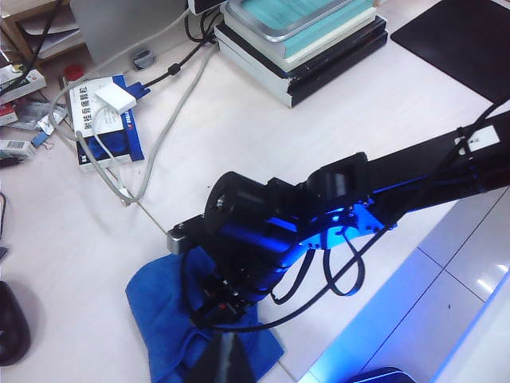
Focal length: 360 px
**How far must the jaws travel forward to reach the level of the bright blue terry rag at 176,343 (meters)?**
0.222 m

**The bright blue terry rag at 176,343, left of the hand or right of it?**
left

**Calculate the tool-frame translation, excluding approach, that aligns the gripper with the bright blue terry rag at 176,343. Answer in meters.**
left: 0.093 m, down: 0.283 m

